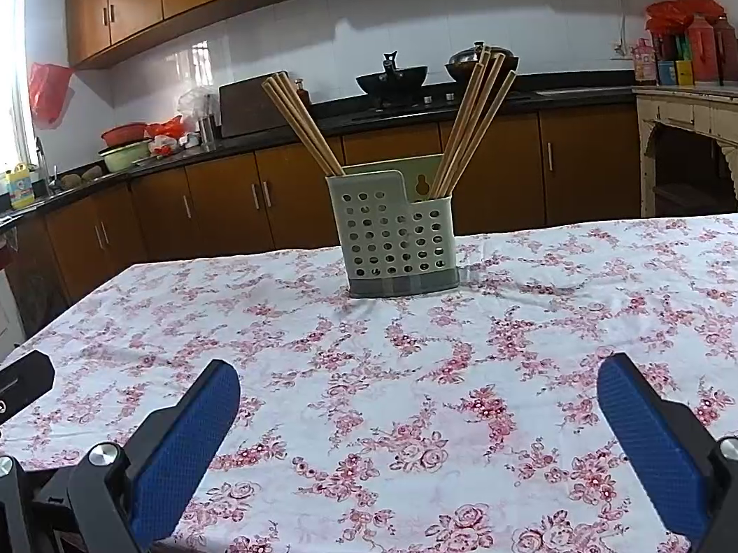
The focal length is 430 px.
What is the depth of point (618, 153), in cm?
154.9
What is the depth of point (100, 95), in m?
2.10
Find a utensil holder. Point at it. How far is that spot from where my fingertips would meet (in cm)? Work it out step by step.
Where the fingertips would meet: pixel (423, 356), depth ≈ 12.9 cm
Utensil holder: pixel (394, 235), depth ≈ 46.3 cm
Forward = object depth − fingertip depth = 46.3 − 12.9 = 33.4 cm
Right of the fingertips ≈ -2.8 cm
Down from the fingertips ≈ -3.9 cm
Straight-line distance = √(forward² + right² + down²) = √(33.4² + (-2.8)² + (-3.9)²) = 33.7 cm
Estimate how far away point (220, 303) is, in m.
0.52
